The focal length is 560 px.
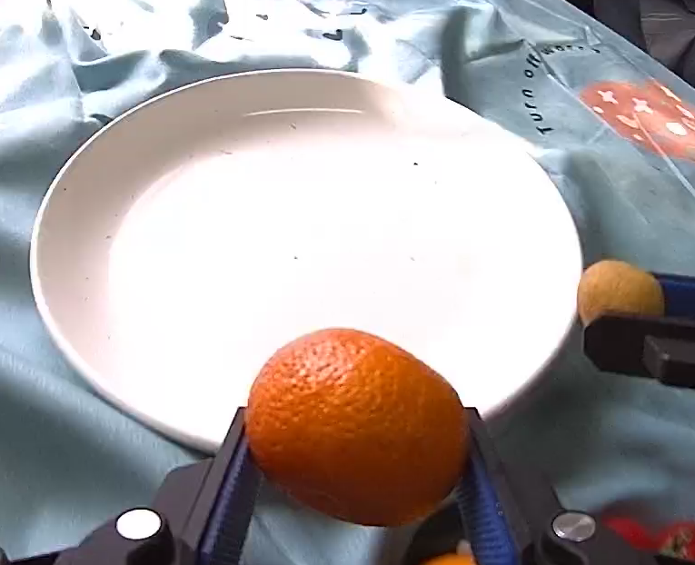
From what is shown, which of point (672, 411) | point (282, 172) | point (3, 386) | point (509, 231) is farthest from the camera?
point (282, 172)

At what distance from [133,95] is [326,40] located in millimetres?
153

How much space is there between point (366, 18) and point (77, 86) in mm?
227

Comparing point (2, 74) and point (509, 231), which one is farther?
point (2, 74)

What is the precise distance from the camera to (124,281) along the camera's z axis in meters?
0.24

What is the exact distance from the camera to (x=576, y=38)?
46.2cm

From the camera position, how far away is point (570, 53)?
436 millimetres

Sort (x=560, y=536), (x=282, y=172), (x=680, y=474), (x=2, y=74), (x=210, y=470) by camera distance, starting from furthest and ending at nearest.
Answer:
(x=2, y=74)
(x=282, y=172)
(x=680, y=474)
(x=210, y=470)
(x=560, y=536)

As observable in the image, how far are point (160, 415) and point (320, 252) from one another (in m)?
0.12

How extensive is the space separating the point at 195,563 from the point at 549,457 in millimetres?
175

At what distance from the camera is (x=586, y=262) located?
25.6 centimetres

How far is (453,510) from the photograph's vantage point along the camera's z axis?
0.18 metres

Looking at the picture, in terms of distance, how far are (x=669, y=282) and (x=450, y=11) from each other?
0.36 m

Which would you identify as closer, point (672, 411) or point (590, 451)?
point (590, 451)

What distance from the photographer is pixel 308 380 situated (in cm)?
10.0

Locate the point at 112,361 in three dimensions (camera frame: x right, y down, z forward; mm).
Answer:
(-88, 30, 195)

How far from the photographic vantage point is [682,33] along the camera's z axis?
839 millimetres

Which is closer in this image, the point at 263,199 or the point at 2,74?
the point at 263,199

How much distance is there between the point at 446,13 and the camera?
16.64 inches

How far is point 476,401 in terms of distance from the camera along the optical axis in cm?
19.5

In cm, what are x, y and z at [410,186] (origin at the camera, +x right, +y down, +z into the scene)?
(3.5, -5.3, 30.6)

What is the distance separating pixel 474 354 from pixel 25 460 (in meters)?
0.18

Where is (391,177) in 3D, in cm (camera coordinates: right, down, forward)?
(2.5, -5.9, 31.1)
